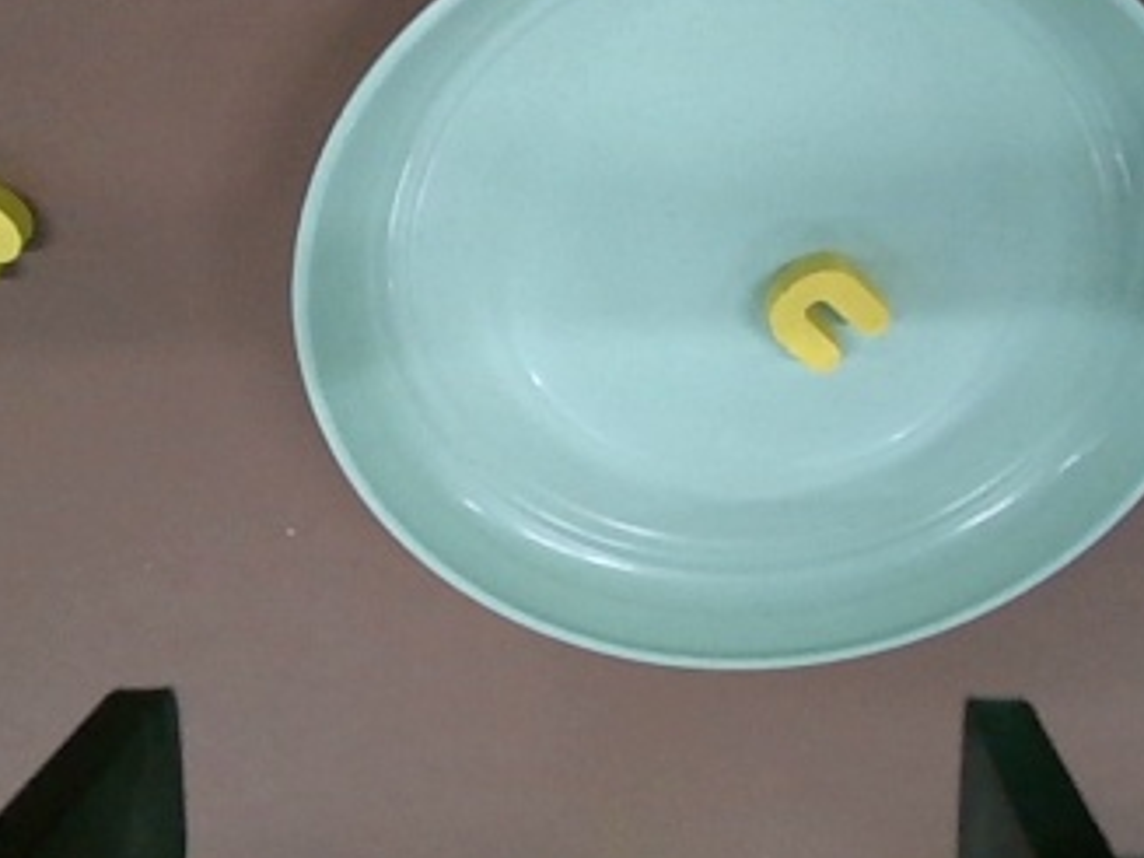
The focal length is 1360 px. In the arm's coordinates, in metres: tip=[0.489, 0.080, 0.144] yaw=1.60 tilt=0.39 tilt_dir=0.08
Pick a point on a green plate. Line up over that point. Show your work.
Green plate: pixel (599, 124)
Spot straight below the gripper: (598, 192)
Gap right in the picture ≈ 0.000 m
Gap up in the picture ≈ 0.016 m
Picture right, in the arm's axes = (cos(yaw), sin(yaw)) = (cos(1.60), sin(1.60)) = (-0.029, 1.000)
Picture up, in the arm's axes = (-sin(yaw), cos(yaw)) = (-1.000, -0.029)
Move = gap right × picture right + gap up × picture up = 0.000 × (-0.029, 1.000) + 0.016 × (-1.000, -0.029) = (-0.016, 0.000) m
New position = tip + move = (0.489, 0.080) + (-0.016, 0.000) = (0.473, 0.080) m
Distance to move = √((-0.016)² + 0.000²) = 0.016 m
Lined up already (within 0.02 m)? 0.016 < 0.02, so yes
